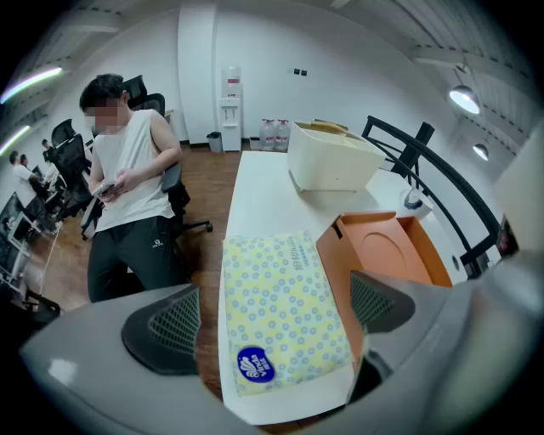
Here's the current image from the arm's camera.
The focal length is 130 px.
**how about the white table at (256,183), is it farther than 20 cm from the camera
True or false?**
True

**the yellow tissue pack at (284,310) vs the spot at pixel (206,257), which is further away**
The spot at pixel (206,257)

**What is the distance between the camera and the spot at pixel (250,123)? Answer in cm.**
184.4 cm

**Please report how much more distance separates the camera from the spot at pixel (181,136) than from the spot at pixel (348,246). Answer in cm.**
157.4 cm

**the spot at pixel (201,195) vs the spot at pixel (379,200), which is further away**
The spot at pixel (201,195)

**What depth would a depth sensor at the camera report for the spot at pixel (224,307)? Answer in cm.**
13.6 cm

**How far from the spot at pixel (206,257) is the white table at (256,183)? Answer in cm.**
76.2 cm

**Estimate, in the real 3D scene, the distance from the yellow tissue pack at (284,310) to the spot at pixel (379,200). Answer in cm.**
40.1 cm

